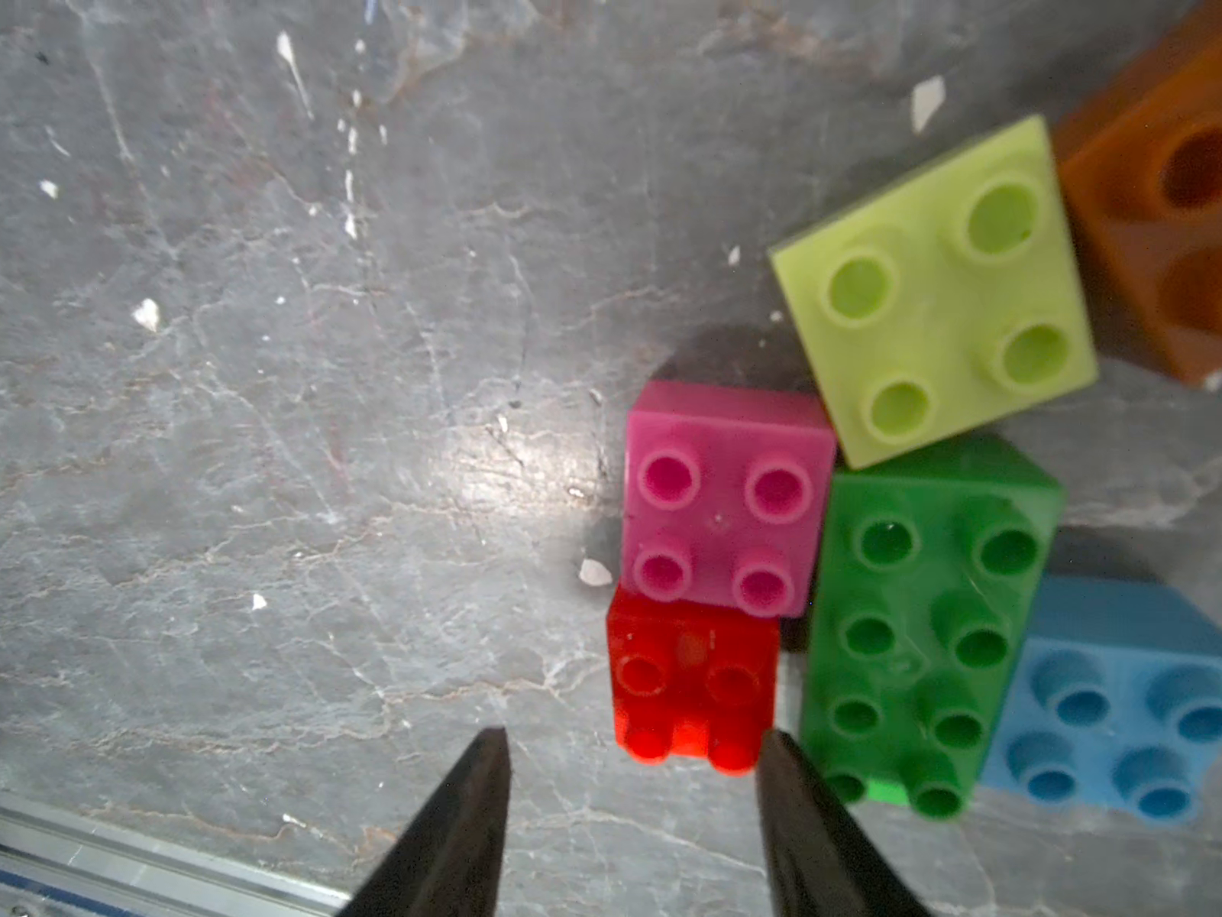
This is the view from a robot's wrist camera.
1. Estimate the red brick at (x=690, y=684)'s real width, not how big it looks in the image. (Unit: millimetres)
30 millimetres.
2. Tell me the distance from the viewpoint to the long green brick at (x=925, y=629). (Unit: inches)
3 inches.
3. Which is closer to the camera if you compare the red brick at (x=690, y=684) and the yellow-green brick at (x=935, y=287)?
The yellow-green brick.
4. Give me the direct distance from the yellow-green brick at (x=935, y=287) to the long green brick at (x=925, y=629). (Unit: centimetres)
5 centimetres.
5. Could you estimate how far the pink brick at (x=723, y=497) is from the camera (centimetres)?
8 centimetres.
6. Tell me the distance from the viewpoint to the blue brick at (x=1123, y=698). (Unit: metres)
0.08 metres.
